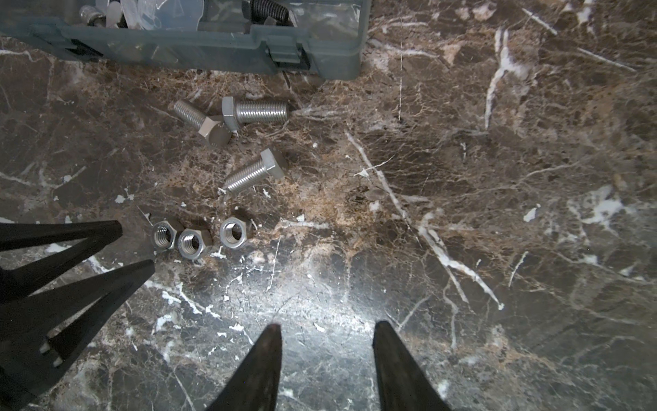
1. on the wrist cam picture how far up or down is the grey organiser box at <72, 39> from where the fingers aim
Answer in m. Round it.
up by 0.11 m
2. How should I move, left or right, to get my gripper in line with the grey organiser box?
left
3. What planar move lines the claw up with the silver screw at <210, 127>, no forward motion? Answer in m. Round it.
left by 0.09 m; up by 0.06 m
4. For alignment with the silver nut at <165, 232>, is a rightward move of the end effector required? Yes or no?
no
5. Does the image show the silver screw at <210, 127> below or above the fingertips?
above
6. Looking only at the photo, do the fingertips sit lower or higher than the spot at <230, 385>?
higher
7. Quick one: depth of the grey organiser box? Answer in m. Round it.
roughly 0.18 m
